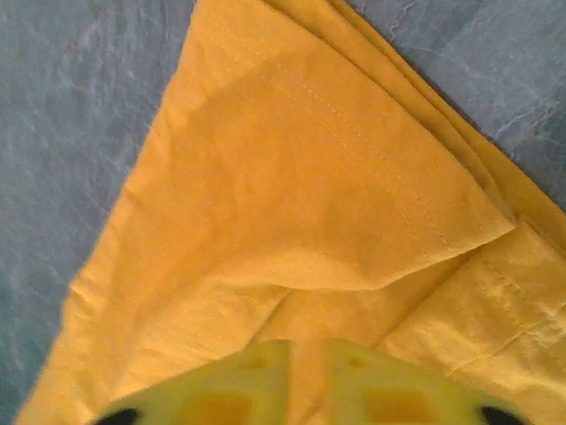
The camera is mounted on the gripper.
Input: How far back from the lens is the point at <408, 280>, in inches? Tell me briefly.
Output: Measured from the camera, the point at <408, 280> is 5.6 inches away.
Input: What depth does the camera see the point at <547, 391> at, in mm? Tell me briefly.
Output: The point at <547, 391> is at a depth of 122 millimetres.
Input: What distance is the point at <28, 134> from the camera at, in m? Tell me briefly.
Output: Measured from the camera, the point at <28, 134> is 0.272 metres away.
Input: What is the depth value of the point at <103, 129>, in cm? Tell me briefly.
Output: Seen from the camera, the point at <103, 129> lies at a depth of 22.7 centimetres.
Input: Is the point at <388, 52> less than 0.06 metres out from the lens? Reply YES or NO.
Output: NO.
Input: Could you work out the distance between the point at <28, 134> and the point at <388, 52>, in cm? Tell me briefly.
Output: The 3D distance between the point at <28, 134> and the point at <388, 52> comes to 23.2 centimetres.
